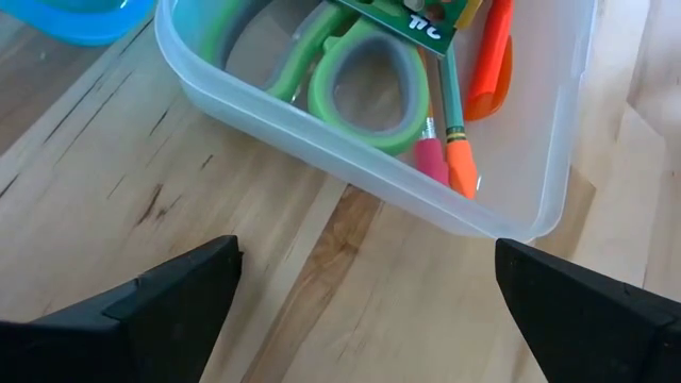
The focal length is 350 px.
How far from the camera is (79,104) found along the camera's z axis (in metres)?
0.101

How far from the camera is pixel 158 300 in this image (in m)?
0.065

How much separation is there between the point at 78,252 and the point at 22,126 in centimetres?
3.8

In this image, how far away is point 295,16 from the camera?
132 millimetres

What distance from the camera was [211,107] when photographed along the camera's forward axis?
10.5cm

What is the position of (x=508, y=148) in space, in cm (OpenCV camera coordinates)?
(7.7, -2.2, 16.0)

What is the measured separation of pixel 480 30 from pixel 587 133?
0.289 feet

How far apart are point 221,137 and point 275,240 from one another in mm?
40

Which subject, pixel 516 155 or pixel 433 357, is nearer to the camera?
pixel 433 357

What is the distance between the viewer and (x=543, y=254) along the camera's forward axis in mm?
92

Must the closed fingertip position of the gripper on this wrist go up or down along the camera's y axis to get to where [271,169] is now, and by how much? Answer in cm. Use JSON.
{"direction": "up", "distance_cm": 2.8}

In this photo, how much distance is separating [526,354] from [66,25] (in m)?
0.211

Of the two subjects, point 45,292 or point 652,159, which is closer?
point 45,292

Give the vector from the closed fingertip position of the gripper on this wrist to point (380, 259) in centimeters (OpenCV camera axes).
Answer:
(0.5, 0.6, 2.6)

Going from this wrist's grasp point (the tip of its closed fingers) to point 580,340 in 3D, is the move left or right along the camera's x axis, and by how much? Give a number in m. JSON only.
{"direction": "right", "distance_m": 0.042}

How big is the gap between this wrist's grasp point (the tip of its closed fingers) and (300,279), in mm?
29

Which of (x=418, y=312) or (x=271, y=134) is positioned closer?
(x=271, y=134)

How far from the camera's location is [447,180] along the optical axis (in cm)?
12.6

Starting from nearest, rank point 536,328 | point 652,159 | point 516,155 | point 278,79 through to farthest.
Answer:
point 536,328 < point 278,79 < point 516,155 < point 652,159

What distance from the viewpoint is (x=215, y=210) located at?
113mm

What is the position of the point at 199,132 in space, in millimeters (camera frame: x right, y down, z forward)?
(-48, -21, 114)

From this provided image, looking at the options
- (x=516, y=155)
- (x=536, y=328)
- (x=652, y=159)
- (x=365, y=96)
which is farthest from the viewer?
(x=652, y=159)

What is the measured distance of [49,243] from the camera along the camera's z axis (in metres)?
0.095

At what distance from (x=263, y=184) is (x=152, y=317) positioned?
0.064 meters

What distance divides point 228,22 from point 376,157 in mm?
70

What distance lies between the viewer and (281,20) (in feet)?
0.424

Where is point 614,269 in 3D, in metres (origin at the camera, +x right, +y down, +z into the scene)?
(0.147, 0.041, 0.185)
